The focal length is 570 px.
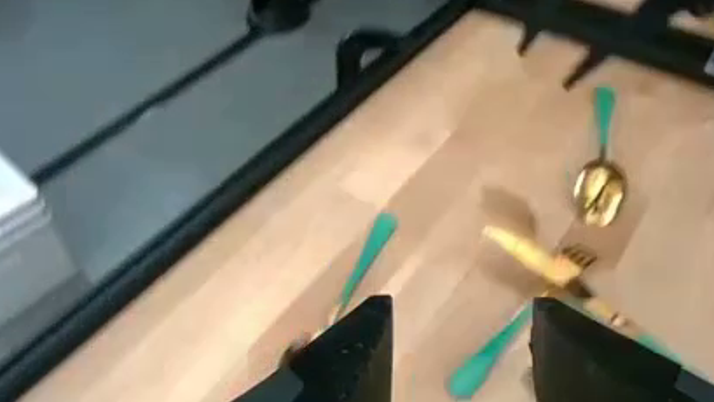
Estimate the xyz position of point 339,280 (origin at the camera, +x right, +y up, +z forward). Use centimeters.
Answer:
(-1.3, -6.2, 43.9)

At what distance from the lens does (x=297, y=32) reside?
2334mm

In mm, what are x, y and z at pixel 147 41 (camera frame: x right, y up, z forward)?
(-832, 636, 2336)

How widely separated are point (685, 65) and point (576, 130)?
165 millimetres

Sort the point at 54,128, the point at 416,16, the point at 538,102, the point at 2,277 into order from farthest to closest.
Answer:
the point at 416,16 > the point at 54,128 > the point at 2,277 > the point at 538,102

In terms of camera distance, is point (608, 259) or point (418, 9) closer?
point (608, 259)

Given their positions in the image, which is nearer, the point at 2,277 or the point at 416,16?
the point at 2,277

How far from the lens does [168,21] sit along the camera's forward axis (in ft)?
7.994

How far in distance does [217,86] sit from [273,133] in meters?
0.352

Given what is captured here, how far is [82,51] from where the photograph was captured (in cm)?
230.4

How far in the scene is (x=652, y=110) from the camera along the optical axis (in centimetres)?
56.3

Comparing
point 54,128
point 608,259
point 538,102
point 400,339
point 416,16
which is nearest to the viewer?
point 400,339

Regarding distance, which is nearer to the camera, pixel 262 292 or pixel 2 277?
pixel 262 292

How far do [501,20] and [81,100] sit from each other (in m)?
1.819

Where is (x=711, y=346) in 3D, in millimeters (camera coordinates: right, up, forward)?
(254, -104, 383)

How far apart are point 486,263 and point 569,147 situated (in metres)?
0.168

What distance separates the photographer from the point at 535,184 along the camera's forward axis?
19.70 inches

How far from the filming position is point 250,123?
1.955 m

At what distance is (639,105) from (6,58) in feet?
7.970

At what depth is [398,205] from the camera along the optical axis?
19.32 inches

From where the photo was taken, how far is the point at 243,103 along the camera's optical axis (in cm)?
203.2

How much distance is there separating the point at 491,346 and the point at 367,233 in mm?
141

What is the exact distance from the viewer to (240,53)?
2.251m
